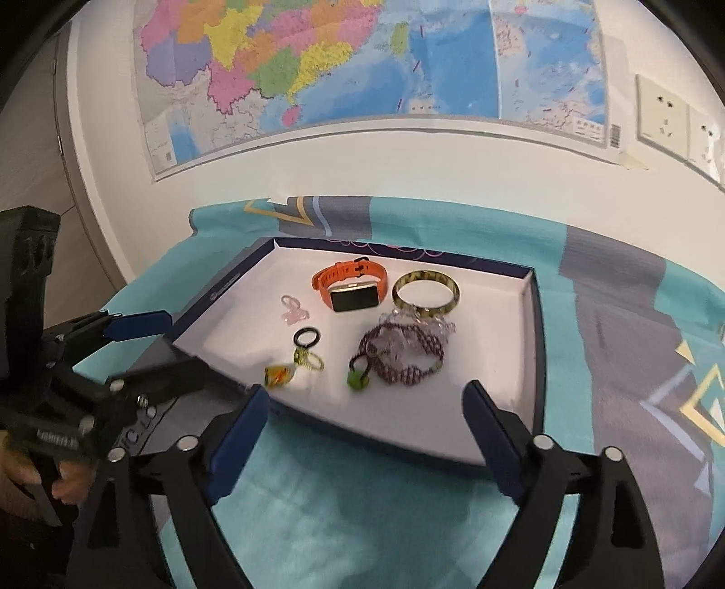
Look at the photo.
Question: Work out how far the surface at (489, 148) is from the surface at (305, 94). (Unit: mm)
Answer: 250 millimeters

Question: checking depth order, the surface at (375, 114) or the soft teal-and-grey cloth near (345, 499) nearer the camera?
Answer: the soft teal-and-grey cloth near (345, 499)

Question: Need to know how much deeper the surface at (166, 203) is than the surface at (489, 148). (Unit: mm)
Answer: 313 millimeters

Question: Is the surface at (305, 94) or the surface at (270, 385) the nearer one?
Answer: the surface at (270, 385)

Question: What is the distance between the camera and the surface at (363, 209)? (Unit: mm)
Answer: 354 millimeters

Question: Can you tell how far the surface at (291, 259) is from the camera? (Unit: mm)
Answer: 328 millimeters

